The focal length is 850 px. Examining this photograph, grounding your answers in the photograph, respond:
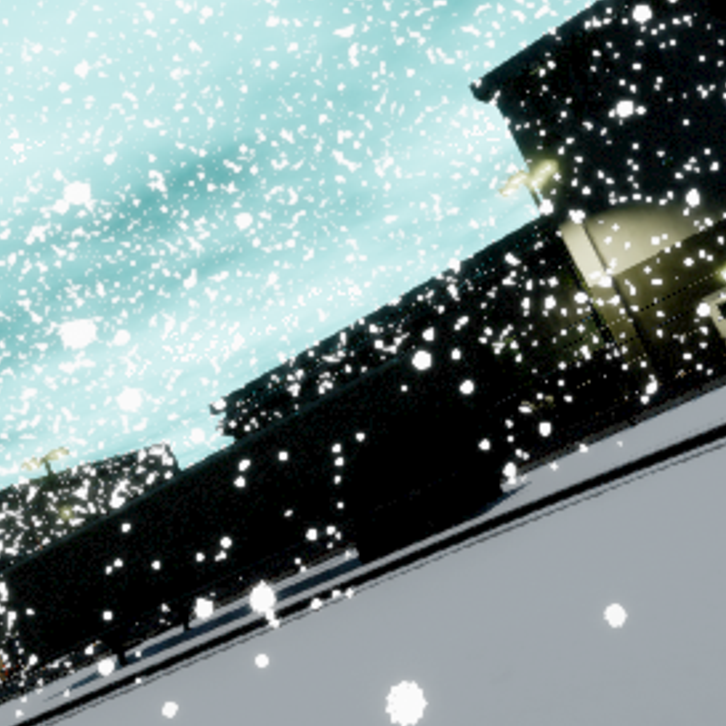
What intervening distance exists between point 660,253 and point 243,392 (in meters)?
32.6

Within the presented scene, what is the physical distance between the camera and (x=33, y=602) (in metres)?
26.4

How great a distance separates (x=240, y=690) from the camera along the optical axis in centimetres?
1347

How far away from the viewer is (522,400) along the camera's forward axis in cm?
3129

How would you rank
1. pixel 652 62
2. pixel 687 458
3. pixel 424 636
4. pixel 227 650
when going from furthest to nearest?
pixel 652 62
pixel 227 650
pixel 687 458
pixel 424 636

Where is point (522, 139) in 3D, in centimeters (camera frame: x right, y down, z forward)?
(728, -1016, 3676)

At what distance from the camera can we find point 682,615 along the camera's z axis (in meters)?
6.38

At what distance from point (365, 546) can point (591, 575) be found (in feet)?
36.2

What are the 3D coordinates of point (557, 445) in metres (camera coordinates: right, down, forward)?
(5.86, 2.26, 25.60)

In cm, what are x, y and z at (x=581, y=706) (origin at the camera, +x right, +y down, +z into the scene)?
(141, 208, 572)

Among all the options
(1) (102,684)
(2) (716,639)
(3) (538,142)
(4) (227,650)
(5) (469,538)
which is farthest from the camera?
(3) (538,142)

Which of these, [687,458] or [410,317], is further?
[410,317]

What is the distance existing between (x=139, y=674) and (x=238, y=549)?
3197 mm

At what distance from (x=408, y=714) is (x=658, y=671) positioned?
2.09m

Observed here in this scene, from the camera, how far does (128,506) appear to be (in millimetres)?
23850

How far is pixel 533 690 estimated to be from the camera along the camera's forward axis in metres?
6.54

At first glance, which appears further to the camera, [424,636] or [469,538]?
[469,538]

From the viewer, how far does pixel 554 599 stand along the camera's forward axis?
351 inches

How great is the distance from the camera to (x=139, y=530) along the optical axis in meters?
23.8

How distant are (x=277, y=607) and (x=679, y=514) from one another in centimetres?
1157

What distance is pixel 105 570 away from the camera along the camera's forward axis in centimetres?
2464

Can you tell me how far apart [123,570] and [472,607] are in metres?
15.5

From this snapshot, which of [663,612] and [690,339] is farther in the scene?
[690,339]
